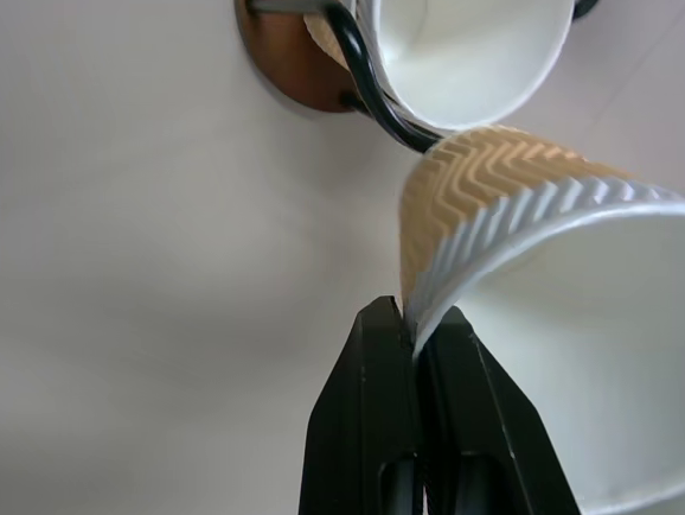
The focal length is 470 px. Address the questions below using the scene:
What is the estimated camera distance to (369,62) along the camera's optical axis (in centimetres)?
14.9

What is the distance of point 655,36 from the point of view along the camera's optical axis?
336 mm

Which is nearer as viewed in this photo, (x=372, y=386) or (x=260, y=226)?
(x=372, y=386)

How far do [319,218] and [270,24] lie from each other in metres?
0.117

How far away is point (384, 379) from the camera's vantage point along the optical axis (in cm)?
6.6

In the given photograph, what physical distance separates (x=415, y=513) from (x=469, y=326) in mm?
28

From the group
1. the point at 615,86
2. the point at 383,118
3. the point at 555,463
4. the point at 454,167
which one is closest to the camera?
the point at 555,463

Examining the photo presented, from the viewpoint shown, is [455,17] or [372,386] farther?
[455,17]

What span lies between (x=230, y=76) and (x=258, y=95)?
0.017 metres

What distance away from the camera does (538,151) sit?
3.97 inches

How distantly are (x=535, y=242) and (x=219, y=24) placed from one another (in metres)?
0.210

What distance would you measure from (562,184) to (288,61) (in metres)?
0.199

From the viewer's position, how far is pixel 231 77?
0.783 feet

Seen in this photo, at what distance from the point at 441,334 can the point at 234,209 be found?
221mm

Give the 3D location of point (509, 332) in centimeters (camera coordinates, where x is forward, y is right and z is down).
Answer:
(12.2, 4.4, 2.0)

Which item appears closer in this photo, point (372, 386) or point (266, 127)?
point (372, 386)

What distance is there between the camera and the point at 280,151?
26.8 cm

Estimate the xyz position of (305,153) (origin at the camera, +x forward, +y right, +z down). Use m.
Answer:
(0.274, -0.022, -0.061)

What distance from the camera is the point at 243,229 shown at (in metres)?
0.285

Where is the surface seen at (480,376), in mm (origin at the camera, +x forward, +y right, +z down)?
(67, 20, 17)

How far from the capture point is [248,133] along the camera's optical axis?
0.841ft

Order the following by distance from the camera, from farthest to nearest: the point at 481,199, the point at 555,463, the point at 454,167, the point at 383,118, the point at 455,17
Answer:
the point at 455,17 > the point at 383,118 > the point at 454,167 > the point at 481,199 > the point at 555,463

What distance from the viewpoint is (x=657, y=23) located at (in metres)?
0.330
